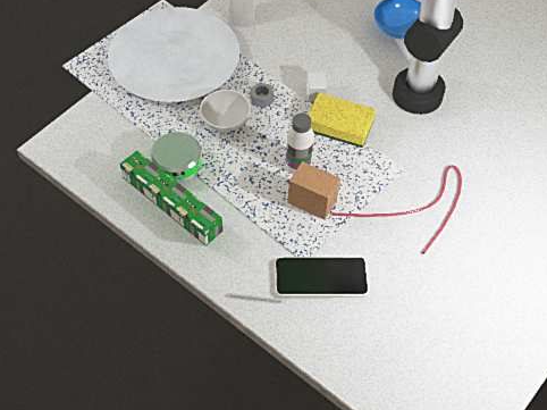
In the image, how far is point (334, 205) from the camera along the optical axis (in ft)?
4.217

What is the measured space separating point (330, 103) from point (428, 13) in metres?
0.225

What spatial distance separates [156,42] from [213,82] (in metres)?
0.158

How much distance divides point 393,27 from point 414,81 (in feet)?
0.658

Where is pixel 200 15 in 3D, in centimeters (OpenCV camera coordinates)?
(-14.0, -36.3, 151.3)

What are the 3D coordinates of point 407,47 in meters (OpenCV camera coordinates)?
(0.219, -0.257, 1.305)

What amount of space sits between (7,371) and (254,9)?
40.88 inches

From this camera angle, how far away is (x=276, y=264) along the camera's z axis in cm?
121.5

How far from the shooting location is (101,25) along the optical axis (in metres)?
2.538

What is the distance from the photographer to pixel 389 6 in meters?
1.534

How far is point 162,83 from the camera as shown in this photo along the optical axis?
1424mm

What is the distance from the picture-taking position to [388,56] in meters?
1.484

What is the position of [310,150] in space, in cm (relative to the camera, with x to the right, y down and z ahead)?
(5.9, -8.8, 127.7)

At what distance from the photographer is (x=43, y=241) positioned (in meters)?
2.069

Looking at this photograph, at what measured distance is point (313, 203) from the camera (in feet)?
4.100

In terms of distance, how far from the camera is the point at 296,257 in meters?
1.223
